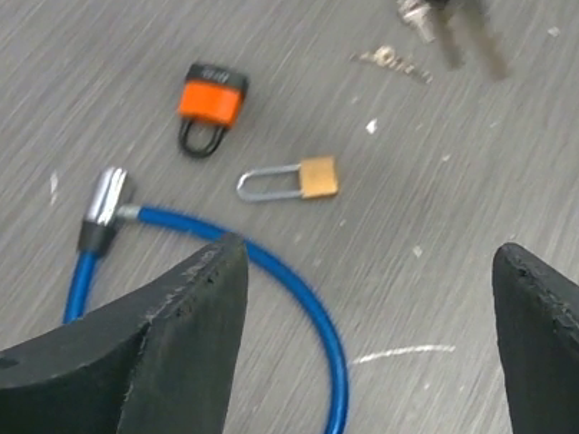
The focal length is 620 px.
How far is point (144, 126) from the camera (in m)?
0.476
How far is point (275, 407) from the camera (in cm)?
40.1
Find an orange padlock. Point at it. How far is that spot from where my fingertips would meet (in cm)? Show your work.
Where the fingertips would meet: pixel (364, 253), depth: about 14.9 cm
Orange padlock: pixel (217, 85), depth: about 46.9 cm
Forward = object depth - fingertip depth = 46.9 - 14.9 = 32.0 cm
Right of the fingertips: about -11.7 cm
Down from the fingertips: about -8.9 cm
Straight-line distance = sqrt(forward^2 + right^2 + down^2) = sqrt(32.0^2 + (-11.7)^2 + (-8.9)^2) = 35.2 cm
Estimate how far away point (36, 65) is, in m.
0.493
